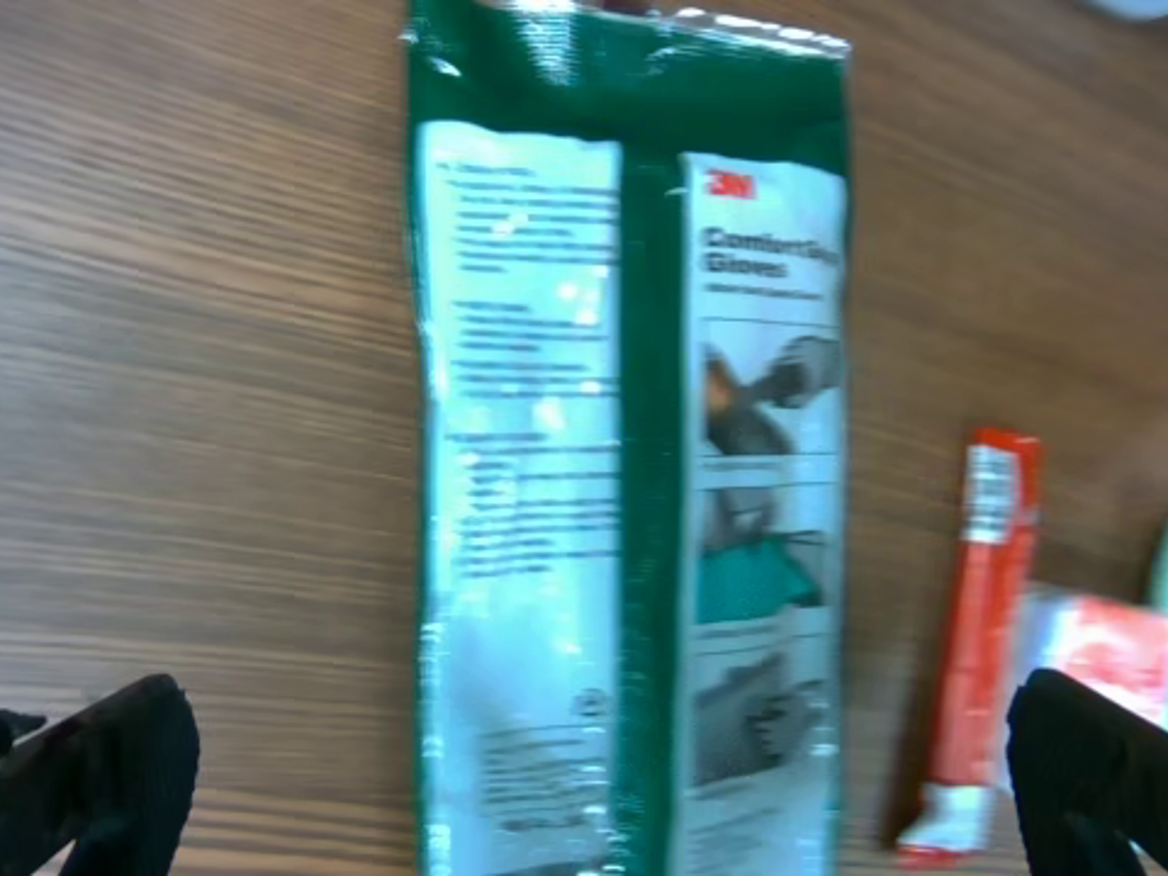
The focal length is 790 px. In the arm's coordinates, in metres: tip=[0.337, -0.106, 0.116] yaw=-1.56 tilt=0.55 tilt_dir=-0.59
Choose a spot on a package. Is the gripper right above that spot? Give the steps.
Package: at (631, 142)
Where the gripper would land: (461, 566)
Offset right in the image: about 0.047 m
Offset up in the image: about 0.115 m
Image right, in the arm's axes = (cos(yaw), sin(yaw)) = (cos(-1.56), sin(-1.56)) = (0.011, -1.000)
Image up, in the arm's axes = (-sin(yaw), cos(yaw)) = (1.000, 0.011)
Move = offset right * image right + offset up * image up = 0.047 * (0.011, -1.000) + 0.115 * (1.000, 0.011) = (0.116, -0.046) m
Target = tip + move = (0.337, -0.106) + (0.116, -0.046) = (0.453, -0.152) m
Length of the move = sqrt(0.116^2 + (-0.046)^2) = 0.125 m
Lined up (within 0.02 m)? 0.125 >= 0.02, so no
